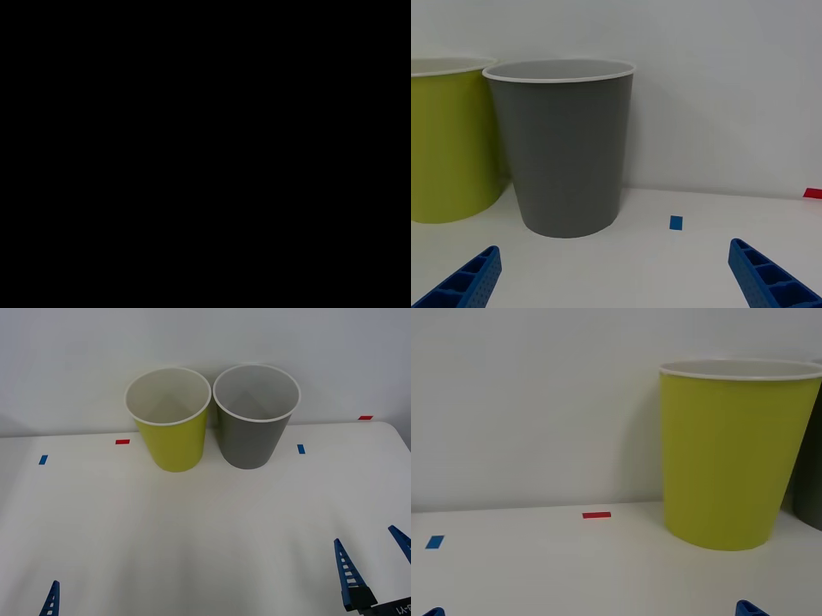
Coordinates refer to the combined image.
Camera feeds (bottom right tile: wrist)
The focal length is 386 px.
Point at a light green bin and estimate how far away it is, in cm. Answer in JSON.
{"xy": [737, 455], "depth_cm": 45.0}
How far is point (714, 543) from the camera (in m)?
0.523
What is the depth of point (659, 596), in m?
0.443
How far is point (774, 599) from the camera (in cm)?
43.1
